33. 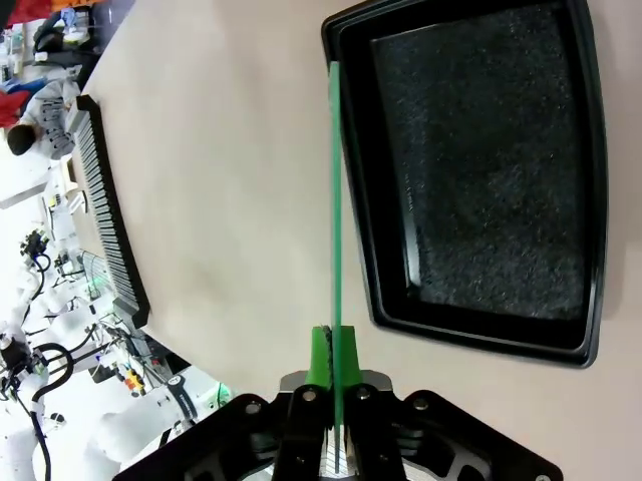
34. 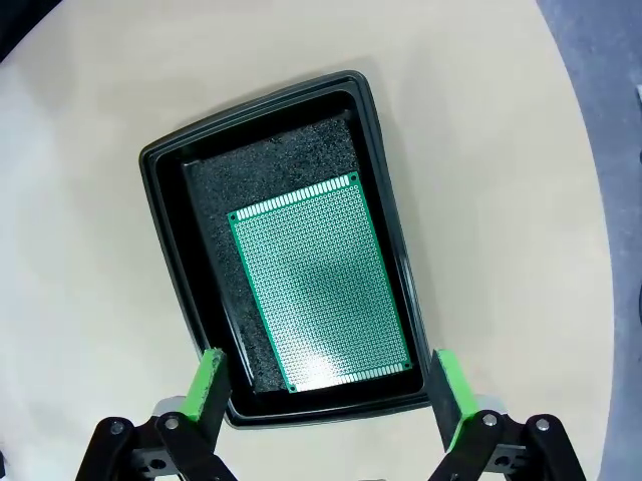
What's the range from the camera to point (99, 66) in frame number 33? 21 inches.
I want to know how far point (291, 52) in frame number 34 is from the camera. 8 inches.
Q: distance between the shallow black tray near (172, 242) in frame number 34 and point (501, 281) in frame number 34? 8 inches.
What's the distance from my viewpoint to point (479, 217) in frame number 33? 7 inches.
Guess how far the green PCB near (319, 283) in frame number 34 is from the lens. 8 inches.
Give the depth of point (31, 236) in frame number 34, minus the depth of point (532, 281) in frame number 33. 4 inches.
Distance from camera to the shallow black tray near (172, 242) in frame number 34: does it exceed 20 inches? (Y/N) N.
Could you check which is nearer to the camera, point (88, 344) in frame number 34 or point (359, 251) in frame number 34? Point (359, 251) in frame number 34.
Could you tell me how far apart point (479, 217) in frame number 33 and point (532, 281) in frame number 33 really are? 2 inches.
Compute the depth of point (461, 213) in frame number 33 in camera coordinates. 7 inches.
